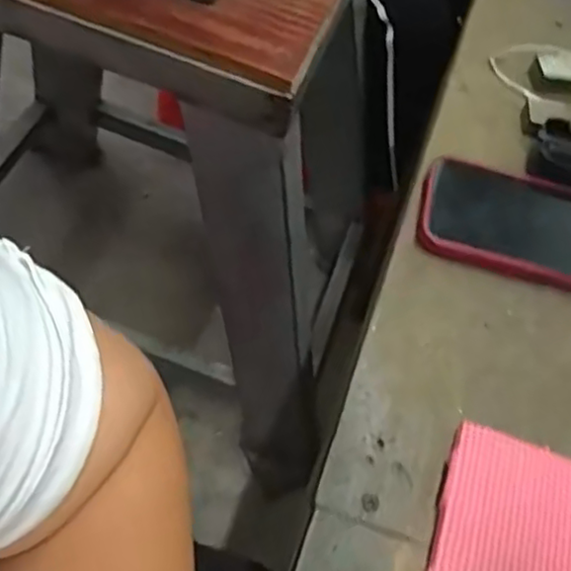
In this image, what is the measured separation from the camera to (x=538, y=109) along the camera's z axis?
0.47 m

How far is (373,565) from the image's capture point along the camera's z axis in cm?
31.9

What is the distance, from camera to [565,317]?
15.82 inches

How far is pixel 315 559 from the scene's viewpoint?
0.31 metres

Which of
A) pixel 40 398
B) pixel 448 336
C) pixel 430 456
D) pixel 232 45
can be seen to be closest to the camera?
pixel 40 398

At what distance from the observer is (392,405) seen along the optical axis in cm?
36.3

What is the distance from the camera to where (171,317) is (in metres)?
1.17

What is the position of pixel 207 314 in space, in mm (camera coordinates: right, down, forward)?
(-131, 51, 1164)

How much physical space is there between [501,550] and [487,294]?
0.511 ft

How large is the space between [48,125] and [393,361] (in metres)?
0.98

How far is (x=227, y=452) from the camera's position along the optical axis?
1.05m

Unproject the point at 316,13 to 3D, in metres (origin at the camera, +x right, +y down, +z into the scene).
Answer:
(0.029, -0.243, 0.585)

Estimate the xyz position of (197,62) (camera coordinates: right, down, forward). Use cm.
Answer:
(-7.2, -18.6, 55.6)

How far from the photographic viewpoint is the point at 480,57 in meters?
0.53

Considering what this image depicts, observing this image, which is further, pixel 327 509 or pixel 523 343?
pixel 523 343

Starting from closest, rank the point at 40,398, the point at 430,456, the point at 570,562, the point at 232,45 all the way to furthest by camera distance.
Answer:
the point at 40,398
the point at 570,562
the point at 430,456
the point at 232,45

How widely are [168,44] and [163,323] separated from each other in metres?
0.68

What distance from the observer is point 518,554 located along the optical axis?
1.024 feet

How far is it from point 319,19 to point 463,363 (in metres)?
0.35

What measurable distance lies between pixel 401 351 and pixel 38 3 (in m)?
0.43

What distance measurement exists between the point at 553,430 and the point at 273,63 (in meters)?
0.36

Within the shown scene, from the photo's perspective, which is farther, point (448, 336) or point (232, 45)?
point (232, 45)
